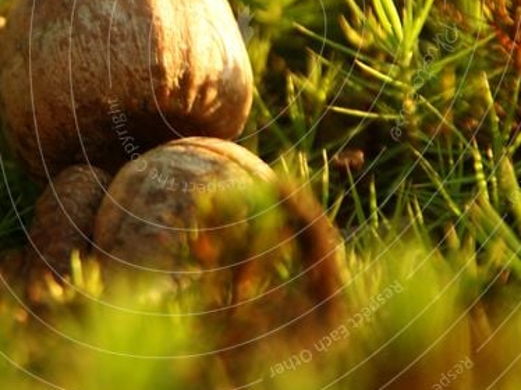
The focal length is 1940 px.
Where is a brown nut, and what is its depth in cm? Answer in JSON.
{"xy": [120, 57], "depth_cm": 15.5}
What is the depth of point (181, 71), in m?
0.155
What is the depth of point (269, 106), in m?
0.168
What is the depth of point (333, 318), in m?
0.145
